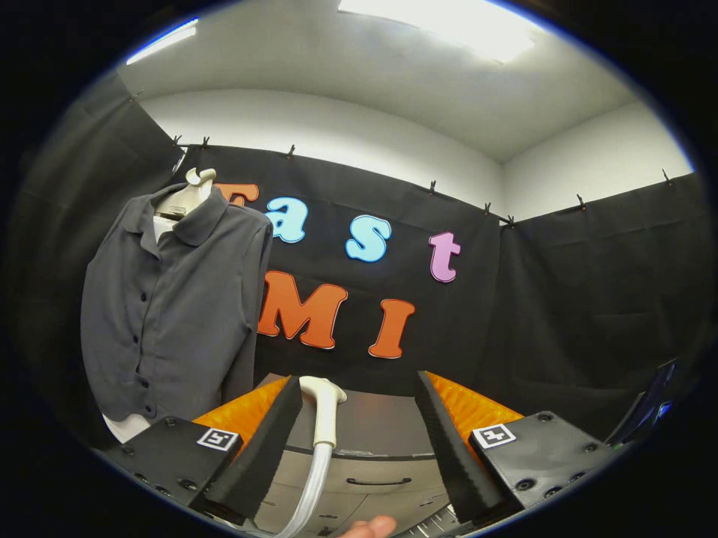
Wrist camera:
Work out how far the point at (424, 191) is from the camera's viewpoint.
(A) 1.38 m
(B) 5.11 m
(C) 2.66 m
(D) 0.72 m
Answer:
A
does the point at (362, 312) exceed 0.5 m in distance from the camera
(A) No
(B) Yes
Answer:
B
Please tell me the depth of the point at (546, 313) as seen from the camera.
(A) 1.00 m
(B) 1.42 m
(C) 2.03 m
Answer:
A
Could you estimate how far the point at (396, 456) is from the camera?
(A) 0.89 m
(B) 0.49 m
(C) 0.27 m
Answer:
C
How far back from the lens is the point at (440, 319)?
(A) 1.23 m
(B) 1.93 m
(C) 4.78 m
(D) 3.04 m
Answer:
A
